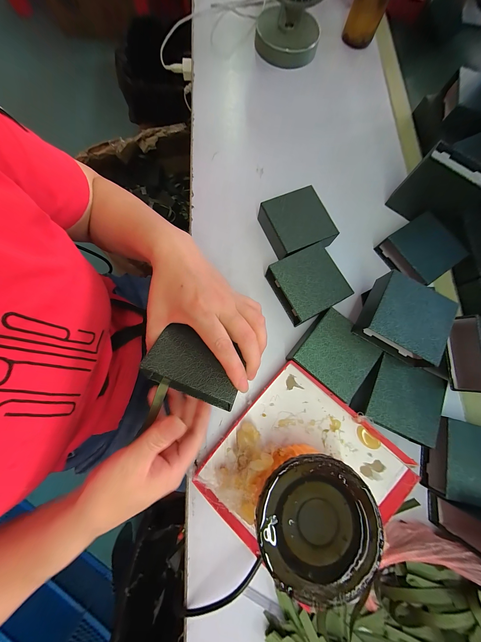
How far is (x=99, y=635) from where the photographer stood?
0.660 meters

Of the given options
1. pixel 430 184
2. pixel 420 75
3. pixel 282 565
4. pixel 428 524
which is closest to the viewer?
pixel 282 565

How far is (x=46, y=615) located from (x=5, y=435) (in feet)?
3.141

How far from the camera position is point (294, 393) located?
0.298m

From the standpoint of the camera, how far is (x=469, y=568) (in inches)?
8.99

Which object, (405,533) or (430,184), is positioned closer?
(405,533)

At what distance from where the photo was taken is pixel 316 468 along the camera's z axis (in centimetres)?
21.3

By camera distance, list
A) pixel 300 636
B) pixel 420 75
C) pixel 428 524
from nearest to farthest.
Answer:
pixel 300 636 → pixel 428 524 → pixel 420 75

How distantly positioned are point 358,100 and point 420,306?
17.18 inches

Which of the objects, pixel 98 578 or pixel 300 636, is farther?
pixel 98 578

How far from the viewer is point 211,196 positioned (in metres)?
0.614

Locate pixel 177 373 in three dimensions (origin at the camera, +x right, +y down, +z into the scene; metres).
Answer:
(-0.058, 0.049, 0.199)

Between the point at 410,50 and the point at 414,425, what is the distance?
0.803 m

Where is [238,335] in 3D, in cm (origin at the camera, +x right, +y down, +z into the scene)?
(-0.2, 1.3, 19.9)

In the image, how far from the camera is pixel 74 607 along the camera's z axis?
66.2 centimetres

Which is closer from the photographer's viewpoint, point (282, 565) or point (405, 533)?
point (282, 565)

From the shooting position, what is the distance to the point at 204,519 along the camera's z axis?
10.43 inches

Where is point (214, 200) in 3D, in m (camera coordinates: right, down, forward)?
(-0.076, -0.346, 0.622)

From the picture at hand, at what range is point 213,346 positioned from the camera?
192 mm

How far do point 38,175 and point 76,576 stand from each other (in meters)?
1.186

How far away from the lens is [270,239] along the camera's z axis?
0.349m

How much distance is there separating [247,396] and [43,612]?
98.4 cm

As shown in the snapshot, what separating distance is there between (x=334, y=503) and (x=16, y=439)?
286mm
